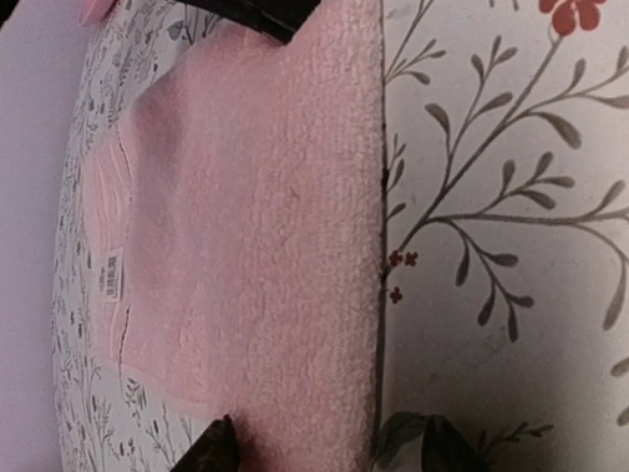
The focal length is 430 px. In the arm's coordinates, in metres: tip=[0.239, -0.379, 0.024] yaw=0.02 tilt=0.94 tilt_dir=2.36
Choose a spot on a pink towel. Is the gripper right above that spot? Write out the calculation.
Pink towel: at (234, 192)
Where the gripper would land: (333, 438)
Error right in the image ≈ -0.046 m
Error up in the image ≈ 0.070 m
Image right, in the arm's axes = (cos(yaw), sin(yaw)) = (cos(0.02), sin(0.02)) = (1.000, 0.020)
Image up, in the arm's axes = (-sin(yaw), cos(yaw)) = (-0.020, 1.000)
Move = error right × image right + error up × image up = -0.046 × (1.000, 0.020) + 0.070 × (-0.020, 1.000) = (-0.047, 0.069) m
New position = tip + move = (0.239, -0.379) + (-0.047, 0.069) = (0.192, -0.310) m
Length of the move = √((-0.047)² + 0.069²) = 0.083 m
Lined up (within 0.02 m)? 0.083 ≥ 0.02, so no
